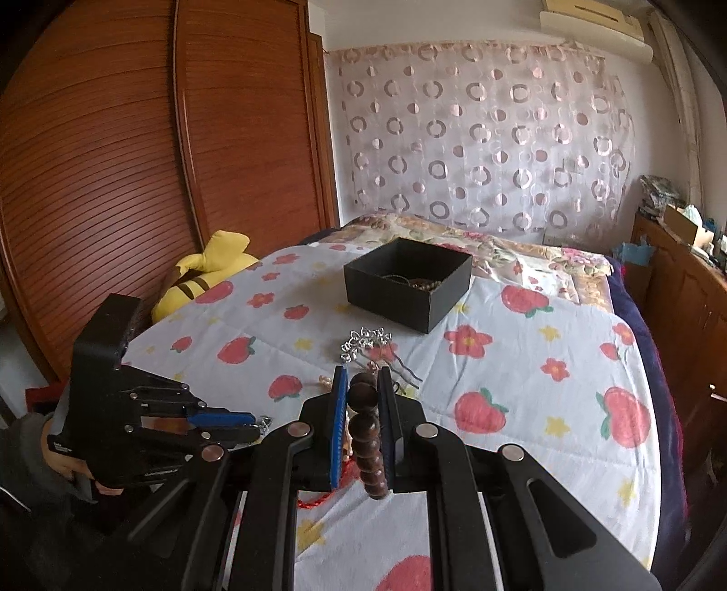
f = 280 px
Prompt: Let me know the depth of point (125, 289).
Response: 644 mm.

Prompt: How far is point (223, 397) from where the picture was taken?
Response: 253 mm.

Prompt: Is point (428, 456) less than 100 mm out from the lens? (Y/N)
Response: Y.

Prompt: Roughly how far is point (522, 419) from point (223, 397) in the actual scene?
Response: 288 mm.

